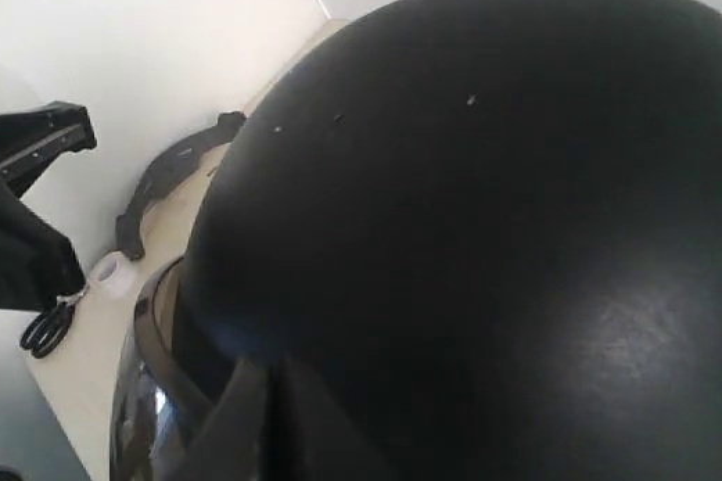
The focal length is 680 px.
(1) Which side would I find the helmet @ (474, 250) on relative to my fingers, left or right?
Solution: right
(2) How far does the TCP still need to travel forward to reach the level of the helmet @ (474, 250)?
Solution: 4.3 centimetres
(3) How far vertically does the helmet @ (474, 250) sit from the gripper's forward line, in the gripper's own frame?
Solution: 1.1 centimetres up
